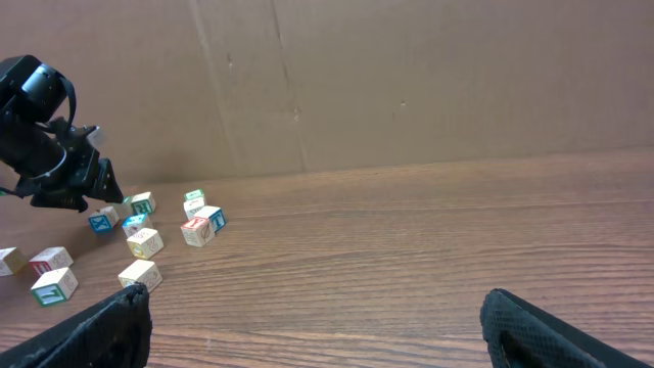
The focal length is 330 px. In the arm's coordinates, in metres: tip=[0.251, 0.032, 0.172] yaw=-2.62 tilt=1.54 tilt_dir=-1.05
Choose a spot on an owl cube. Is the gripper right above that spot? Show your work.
Owl cube: pixel (196, 229)
Where the gripper would land: below the picture
Offset right in the picture ≈ -0.205 m
Offset up in the picture ≈ 0.314 m
Picture right, in the arm's axes = (cos(yaw), sin(yaw)) = (cos(-2.62), sin(-2.62)) = (-0.867, -0.498)
Picture up, in the arm's axes = (-sin(yaw), cos(yaw)) = (0.498, -0.867)
Move = offset right × picture right + offset up × picture up = -0.205 × (-0.867, -0.498) + 0.314 × (0.498, -0.867) = (0.334, -0.170) m
Goal = tip + move = (0.251, 0.032) + (0.334, -0.170) = (0.585, -0.138) m
Distance to move = √(0.334² + (-0.170)²) = 0.375 m
Lined up (within 0.02 m)? 0.375 ≥ 0.02, so no
